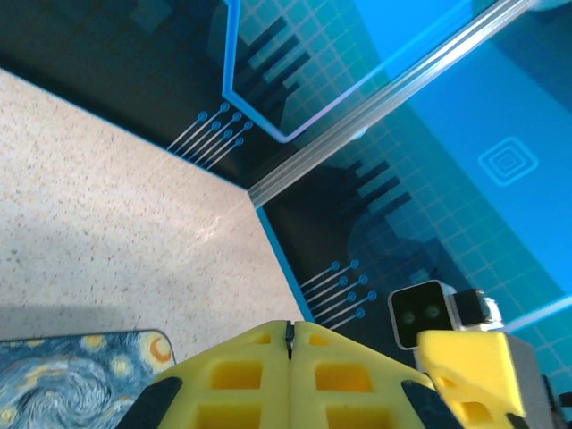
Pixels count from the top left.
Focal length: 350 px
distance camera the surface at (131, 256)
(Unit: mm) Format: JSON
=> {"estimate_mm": 408}
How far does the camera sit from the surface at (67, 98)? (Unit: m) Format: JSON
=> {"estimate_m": 0.502}
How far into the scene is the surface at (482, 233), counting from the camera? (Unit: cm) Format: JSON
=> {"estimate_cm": 63.1}
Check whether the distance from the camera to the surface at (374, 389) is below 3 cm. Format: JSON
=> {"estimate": false}
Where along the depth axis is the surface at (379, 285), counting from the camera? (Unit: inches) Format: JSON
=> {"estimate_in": 27.6}
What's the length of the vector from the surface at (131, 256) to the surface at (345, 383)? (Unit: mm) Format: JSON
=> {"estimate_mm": 389}
